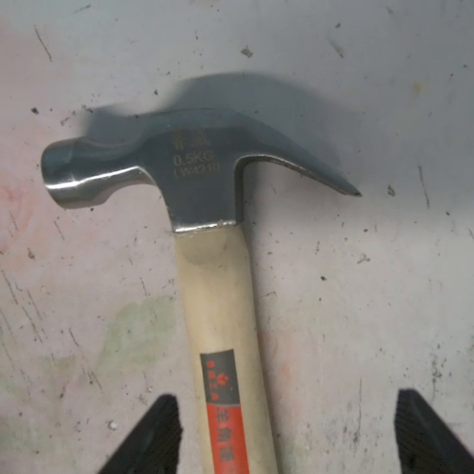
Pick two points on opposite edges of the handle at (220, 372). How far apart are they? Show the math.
Actual size ≈ 2.9 cm
Opposite edges: (194, 376), (260, 368)
Size in pixels = sqrt((260 - 194)^2 + (376 - 368)^2) = 66 px
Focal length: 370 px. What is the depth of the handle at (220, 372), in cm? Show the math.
Depth = focal length * actual size / size in pixels = 370 * 2.9 / 66 = 16.3 cm
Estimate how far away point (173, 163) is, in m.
0.155
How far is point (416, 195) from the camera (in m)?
0.173
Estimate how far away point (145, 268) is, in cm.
18.2
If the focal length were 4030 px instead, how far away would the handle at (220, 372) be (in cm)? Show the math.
Depth = focal length * actual size / size in pixels = 4030 * 2.9 / 66 = 177.1 cm
